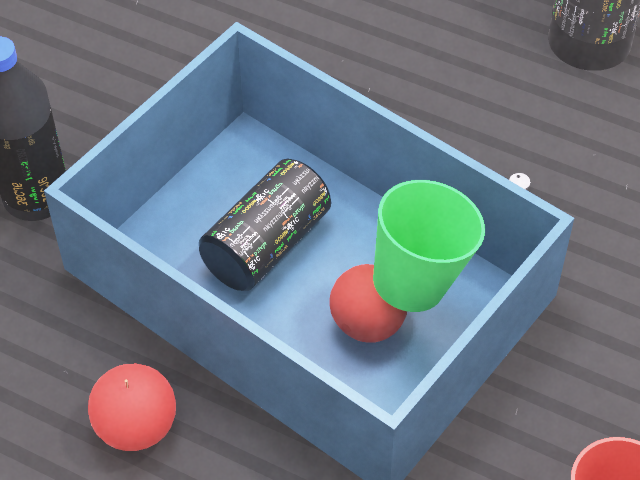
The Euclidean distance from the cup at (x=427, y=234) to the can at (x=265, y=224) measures 0.15 m.
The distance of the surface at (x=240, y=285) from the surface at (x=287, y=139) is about 0.20 m.
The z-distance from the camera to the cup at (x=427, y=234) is 1.25 m.
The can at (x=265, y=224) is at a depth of 1.29 m.
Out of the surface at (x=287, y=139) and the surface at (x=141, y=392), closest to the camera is the surface at (x=141, y=392).
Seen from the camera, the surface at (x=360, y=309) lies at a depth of 1.24 m.
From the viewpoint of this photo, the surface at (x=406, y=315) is 1.27 m away.
